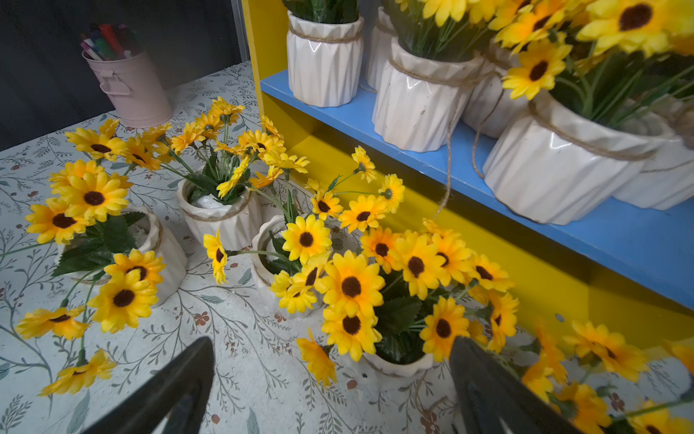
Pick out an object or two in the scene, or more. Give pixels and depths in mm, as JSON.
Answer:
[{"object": "mat", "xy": [243, 337], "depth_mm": 270}, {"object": "floor pots", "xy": [221, 221], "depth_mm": 283}]

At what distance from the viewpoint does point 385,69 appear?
9.68 inches

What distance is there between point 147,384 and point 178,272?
262 millimetres

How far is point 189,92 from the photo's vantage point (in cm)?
58.3

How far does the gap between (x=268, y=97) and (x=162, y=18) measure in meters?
0.436

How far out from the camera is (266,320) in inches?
11.14

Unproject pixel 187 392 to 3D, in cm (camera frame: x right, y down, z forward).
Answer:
(-4.7, 5.3, 7.6)

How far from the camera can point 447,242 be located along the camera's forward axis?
176mm

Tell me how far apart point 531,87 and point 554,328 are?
0.947ft

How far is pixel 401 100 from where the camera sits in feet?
0.773

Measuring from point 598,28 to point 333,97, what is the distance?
0.748ft

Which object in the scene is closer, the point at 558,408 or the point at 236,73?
the point at 558,408

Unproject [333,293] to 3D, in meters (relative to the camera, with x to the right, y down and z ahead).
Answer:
(-0.002, 0.042, 0.135)

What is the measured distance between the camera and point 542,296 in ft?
1.051

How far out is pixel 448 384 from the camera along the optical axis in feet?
0.849

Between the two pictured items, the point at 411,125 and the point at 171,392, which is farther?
the point at 411,125

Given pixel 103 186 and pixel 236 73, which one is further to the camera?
pixel 236 73

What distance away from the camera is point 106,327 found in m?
0.145
